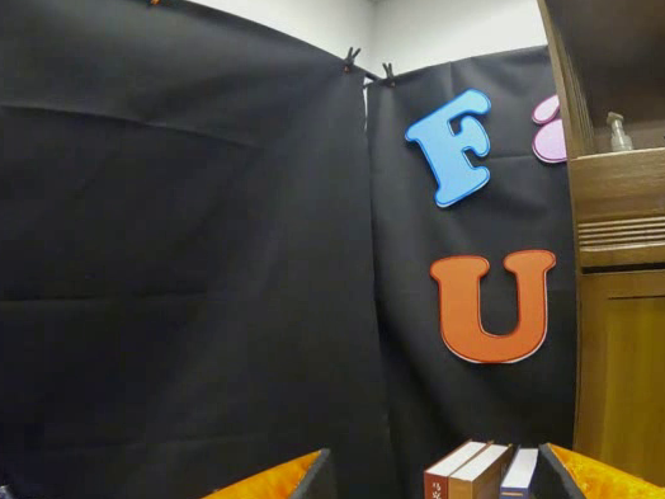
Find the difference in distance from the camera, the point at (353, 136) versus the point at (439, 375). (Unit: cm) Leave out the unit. 15.8
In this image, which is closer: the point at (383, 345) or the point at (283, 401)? point at (283, 401)
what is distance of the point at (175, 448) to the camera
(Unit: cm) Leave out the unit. 65.2
